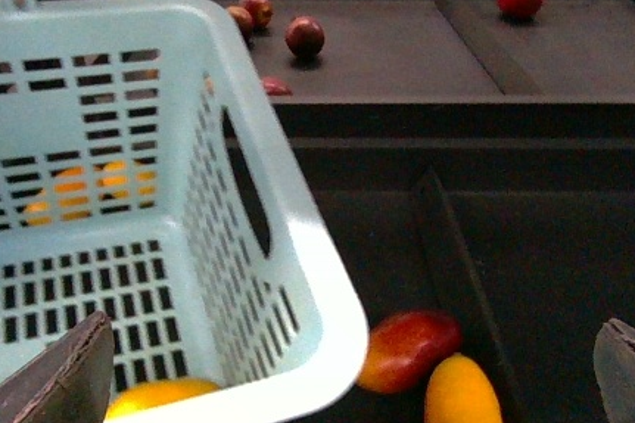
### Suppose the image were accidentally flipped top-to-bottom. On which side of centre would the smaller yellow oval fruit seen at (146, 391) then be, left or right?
Left

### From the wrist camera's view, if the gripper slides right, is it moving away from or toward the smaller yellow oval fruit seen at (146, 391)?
Away from

